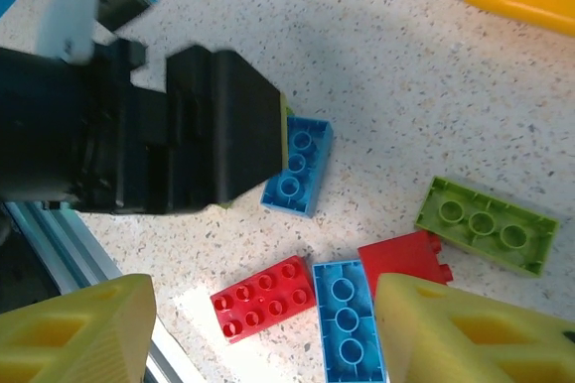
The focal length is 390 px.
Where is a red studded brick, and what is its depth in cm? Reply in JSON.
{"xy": [262, 297], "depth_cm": 23.8}
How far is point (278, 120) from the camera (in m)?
0.169
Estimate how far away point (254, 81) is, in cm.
16.0
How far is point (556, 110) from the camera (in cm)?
23.4
